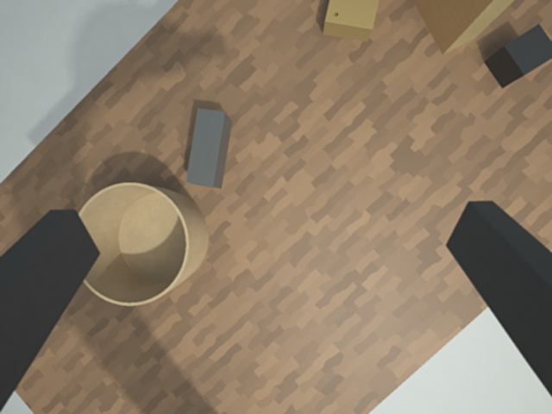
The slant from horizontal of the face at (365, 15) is 0 degrees.
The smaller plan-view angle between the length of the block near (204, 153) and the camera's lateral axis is 81 degrees.
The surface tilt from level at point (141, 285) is 87 degrees.
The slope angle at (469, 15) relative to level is 90 degrees.
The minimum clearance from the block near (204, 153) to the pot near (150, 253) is 1 in.
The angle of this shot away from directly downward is 4 degrees.
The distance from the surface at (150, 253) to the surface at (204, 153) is 7 in.
